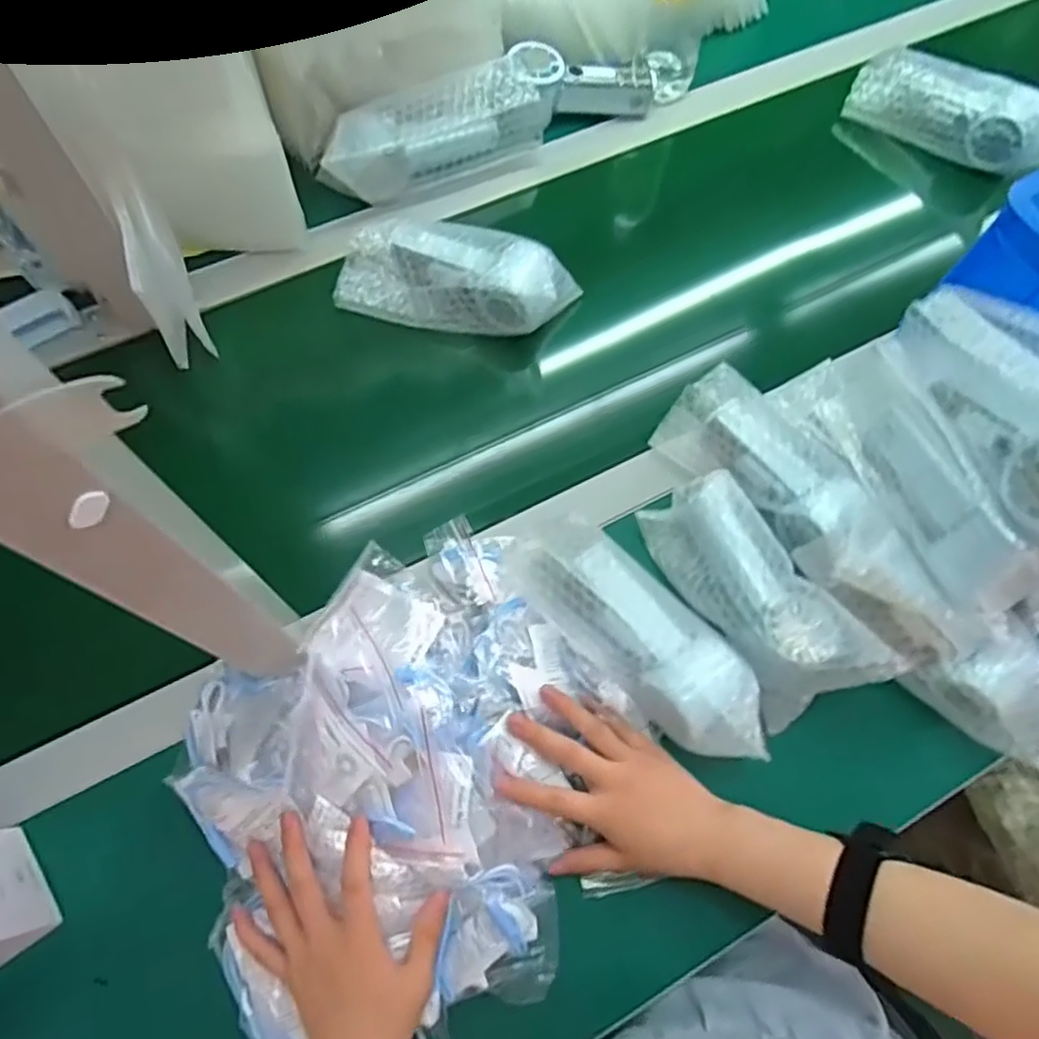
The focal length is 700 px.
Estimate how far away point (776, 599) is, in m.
0.49
